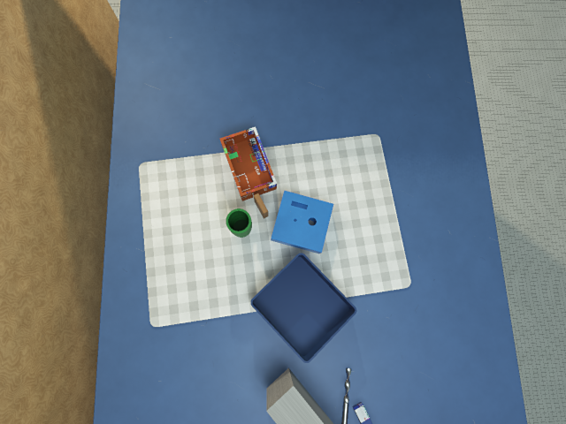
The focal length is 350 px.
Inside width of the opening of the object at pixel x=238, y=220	0.04 meters
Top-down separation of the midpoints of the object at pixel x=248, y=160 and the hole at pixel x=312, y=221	0.18 meters
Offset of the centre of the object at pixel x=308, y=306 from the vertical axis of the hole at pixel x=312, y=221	0.16 meters
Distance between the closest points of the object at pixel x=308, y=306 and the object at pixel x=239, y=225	0.10 meters
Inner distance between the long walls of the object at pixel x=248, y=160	0.07 meters
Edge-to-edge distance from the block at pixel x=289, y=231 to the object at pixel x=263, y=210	0.02 meters
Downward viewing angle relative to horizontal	78 deg
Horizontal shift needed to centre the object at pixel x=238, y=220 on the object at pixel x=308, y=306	0.20 meters
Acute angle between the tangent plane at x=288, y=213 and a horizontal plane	0 deg
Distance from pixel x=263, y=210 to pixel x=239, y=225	0.07 meters
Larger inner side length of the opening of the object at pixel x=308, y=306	0.15 meters
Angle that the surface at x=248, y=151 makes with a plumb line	90 deg
